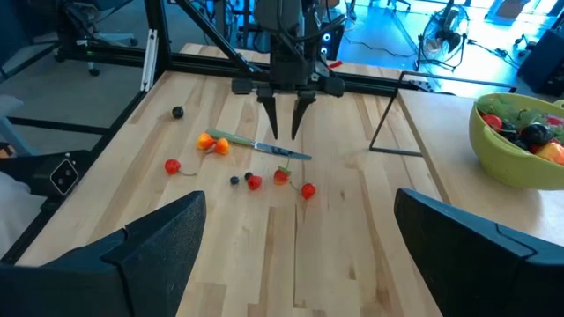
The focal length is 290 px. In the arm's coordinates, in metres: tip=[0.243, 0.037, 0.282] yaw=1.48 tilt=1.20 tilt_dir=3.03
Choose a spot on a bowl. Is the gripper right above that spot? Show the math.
Bowl: at (522, 170)
Going straight down, the gripper lands: below the image
Gap right in the image ≈ 0.252 m
Gap up in the image ≈ 0.146 m
Image right, in the arm's axes = (cos(yaw), sin(yaw)) = (cos(1.48), sin(1.48)) = (0.091, 0.996)
Image up, in the arm's axes = (-sin(yaw), cos(yaw)) = (-0.996, 0.091)
Move = gap right * image right + gap up * image up = 0.252 * (0.091, 0.996) + 0.146 * (-0.996, 0.091) = (-0.122, 0.264) m
New position = tip + move = (0.243, 0.037) + (-0.122, 0.264) = (0.121, 0.301) m
Length of the move = sqrt((-0.122)^2 + 0.264^2) = 0.291 m
Lined up (within 0.02 m)? 0.291 >= 0.02, so no
